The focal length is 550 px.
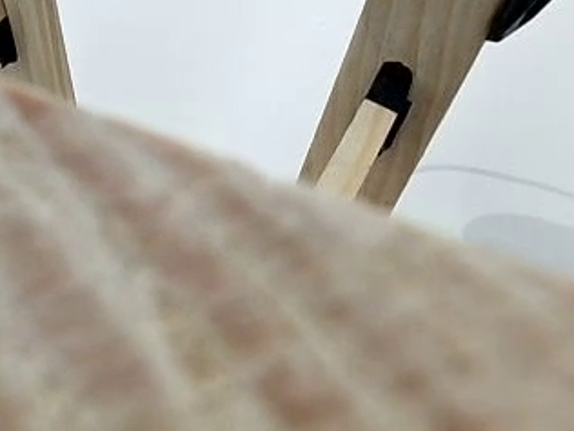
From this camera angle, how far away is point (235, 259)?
0.083 metres

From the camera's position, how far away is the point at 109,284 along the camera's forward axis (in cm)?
7.7

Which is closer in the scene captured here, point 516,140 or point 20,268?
point 20,268

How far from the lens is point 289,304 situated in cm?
7.7

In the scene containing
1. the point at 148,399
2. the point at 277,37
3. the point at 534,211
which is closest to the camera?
the point at 148,399

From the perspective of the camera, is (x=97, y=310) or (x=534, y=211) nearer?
(x=97, y=310)

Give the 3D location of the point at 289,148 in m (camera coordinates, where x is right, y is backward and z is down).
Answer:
(0.001, -0.380, -0.046)

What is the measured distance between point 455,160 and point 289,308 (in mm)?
326

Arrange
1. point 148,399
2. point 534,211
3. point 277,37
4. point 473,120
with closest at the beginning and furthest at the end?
1. point 148,399
2. point 534,211
3. point 473,120
4. point 277,37

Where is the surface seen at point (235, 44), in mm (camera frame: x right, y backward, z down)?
(-44, -462, -143)

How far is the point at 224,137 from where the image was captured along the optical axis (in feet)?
1.260

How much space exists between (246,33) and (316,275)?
0.429 metres

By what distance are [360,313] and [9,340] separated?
47 millimetres

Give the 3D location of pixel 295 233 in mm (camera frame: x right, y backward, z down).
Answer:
(1, -88, 3)

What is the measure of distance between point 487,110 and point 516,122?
21 mm

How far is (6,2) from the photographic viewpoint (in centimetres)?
18.2

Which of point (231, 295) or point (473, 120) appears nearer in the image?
point (231, 295)

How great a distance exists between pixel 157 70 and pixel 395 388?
409 millimetres

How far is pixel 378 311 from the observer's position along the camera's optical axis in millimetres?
77

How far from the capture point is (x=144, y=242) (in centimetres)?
8.5

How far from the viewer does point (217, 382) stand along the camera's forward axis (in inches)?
2.62

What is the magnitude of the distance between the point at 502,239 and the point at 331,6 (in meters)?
0.277

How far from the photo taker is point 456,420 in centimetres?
6.4
